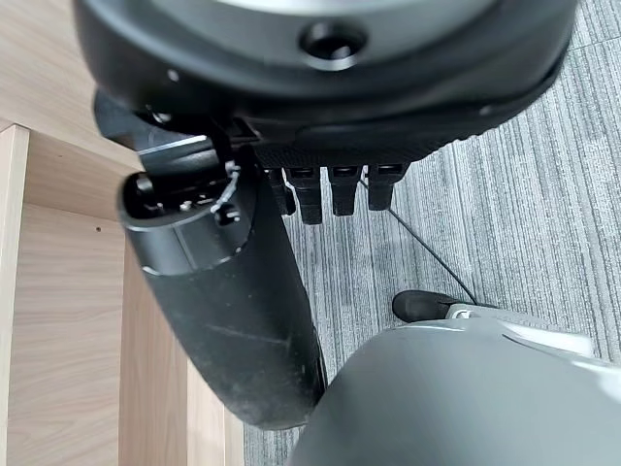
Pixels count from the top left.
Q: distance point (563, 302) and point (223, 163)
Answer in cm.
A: approximately 66.3 centimeters
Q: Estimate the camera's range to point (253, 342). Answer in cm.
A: approximately 8.6 centimeters
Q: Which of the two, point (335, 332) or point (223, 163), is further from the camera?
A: point (335, 332)
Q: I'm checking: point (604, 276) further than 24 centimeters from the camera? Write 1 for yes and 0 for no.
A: 1
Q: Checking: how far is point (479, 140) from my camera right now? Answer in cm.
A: approximately 60.7 centimeters
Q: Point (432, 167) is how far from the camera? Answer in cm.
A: approximately 62.8 centimeters
